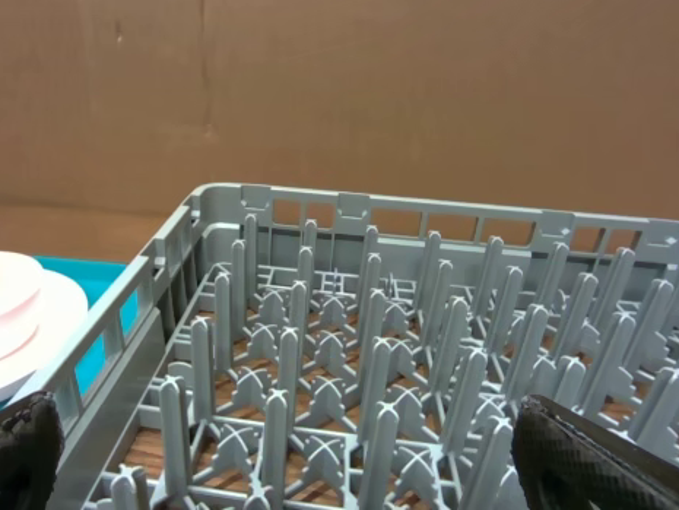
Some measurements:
### Report the distance the dish rack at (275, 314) lies ahead of the fingertips along the gripper's heading.
(A) 0.131 m
(B) 0.583 m
(C) 0.062 m
(D) 0.276 m
(D) 0.276 m

### How close are the fingertips to the teal tray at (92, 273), distance-wise?
(A) 0.432 m
(B) 0.226 m
(A) 0.432 m

### Which direction and how far sideways to align the fingertips with the dish rack?
left by 0.010 m

